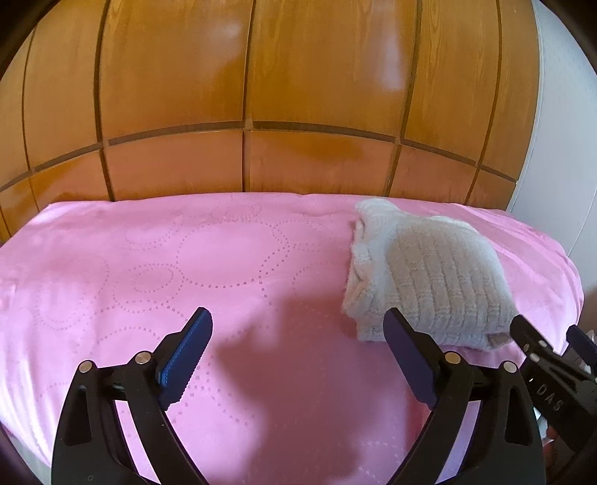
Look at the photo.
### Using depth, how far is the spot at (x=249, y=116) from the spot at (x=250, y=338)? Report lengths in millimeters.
414 millimeters

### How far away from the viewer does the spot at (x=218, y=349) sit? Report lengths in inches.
7 inches

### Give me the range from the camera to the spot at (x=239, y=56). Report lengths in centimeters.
32 centimeters

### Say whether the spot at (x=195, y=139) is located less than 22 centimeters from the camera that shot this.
no

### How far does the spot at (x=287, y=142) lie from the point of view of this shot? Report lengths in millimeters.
458 millimeters

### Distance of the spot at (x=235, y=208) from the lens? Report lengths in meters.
0.42 meters

